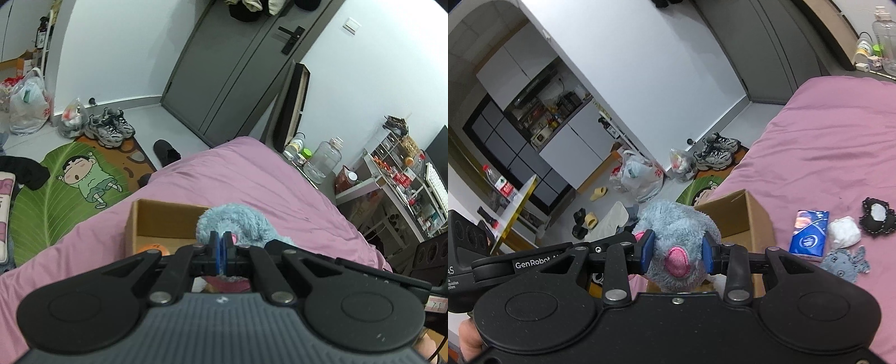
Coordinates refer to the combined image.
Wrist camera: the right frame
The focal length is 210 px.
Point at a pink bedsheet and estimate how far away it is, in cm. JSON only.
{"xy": [826, 139], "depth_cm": 32.9}
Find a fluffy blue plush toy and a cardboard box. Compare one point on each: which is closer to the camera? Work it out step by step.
Fluffy blue plush toy: at (676, 224), depth: about 13.7 cm
Cardboard box: at (739, 215), depth: about 30.0 cm
Depths: 13.7 < 30.0
Answer: fluffy blue plush toy
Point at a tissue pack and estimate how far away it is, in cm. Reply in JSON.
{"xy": [809, 234], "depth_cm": 24.0}
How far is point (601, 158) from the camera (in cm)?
234.7
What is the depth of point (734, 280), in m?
0.066
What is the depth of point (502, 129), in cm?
197.4
